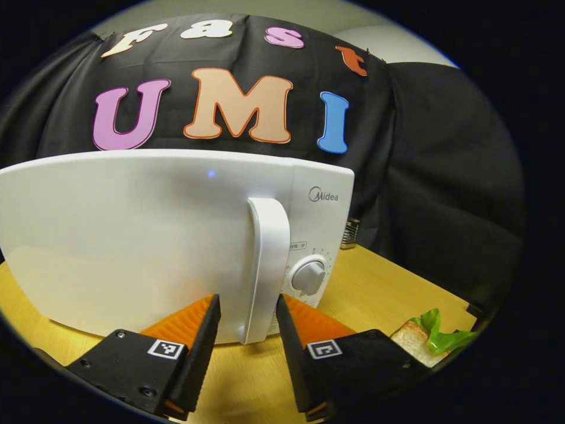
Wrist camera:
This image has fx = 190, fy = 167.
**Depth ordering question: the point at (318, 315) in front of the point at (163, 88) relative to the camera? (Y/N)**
Y.

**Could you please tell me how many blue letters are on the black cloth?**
Just one.

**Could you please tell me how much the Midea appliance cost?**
Sorry, the photo can't tell me that.

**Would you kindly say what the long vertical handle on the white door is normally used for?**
Pulling the door open.

